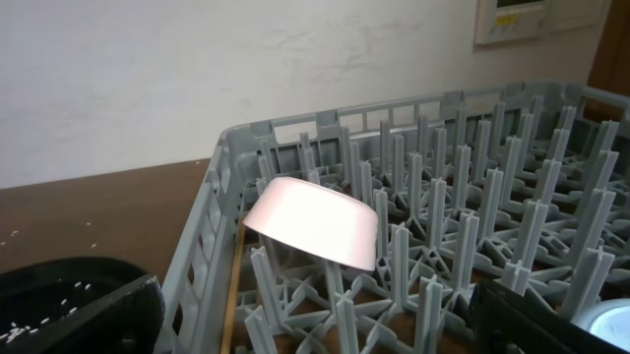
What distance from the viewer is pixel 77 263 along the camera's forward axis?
0.36 meters

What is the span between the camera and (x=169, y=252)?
39.4 cm

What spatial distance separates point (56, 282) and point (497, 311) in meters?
0.45

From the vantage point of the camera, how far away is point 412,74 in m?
0.59

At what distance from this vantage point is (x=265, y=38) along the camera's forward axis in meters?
0.54

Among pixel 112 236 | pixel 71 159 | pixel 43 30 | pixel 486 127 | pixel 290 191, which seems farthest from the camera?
pixel 71 159

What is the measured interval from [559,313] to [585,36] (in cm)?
58.0

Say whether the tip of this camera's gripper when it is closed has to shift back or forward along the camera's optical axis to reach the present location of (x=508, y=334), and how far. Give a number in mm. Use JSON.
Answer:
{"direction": "back", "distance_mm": 19}

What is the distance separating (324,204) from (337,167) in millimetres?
258

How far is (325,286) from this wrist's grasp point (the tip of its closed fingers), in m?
0.22

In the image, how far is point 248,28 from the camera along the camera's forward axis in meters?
0.54

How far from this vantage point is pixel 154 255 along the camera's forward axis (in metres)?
0.40

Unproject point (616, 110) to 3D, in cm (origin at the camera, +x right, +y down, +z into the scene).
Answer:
(35.5, -7.6, 36.9)

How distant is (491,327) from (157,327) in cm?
9.2

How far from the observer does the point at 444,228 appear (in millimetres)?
340

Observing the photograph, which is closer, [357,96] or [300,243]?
[300,243]

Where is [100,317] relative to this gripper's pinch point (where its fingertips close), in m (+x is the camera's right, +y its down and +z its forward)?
(-0.045, -0.004, -0.027)

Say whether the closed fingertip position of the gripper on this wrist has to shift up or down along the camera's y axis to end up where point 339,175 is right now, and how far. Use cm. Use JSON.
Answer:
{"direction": "up", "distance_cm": 3.5}

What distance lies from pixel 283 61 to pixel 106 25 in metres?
0.29

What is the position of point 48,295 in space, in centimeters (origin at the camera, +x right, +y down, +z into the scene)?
(-28.9, 13.1, 34.7)

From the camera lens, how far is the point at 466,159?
337 millimetres

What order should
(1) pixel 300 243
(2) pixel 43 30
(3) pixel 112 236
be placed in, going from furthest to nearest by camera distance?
(2) pixel 43 30 → (3) pixel 112 236 → (1) pixel 300 243

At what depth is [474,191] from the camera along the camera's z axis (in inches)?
15.33

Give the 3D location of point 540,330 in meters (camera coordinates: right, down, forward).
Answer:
(0.047, 0.032, 0.065)

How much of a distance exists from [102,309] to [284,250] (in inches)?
11.29

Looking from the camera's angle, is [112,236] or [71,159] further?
[71,159]

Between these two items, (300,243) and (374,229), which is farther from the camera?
(374,229)
